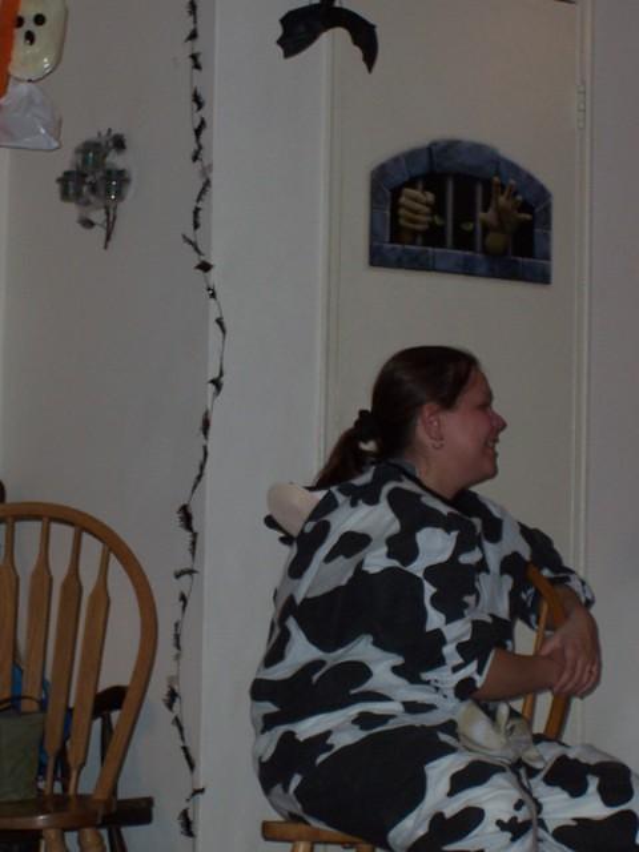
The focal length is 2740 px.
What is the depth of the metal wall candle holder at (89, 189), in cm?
527.0
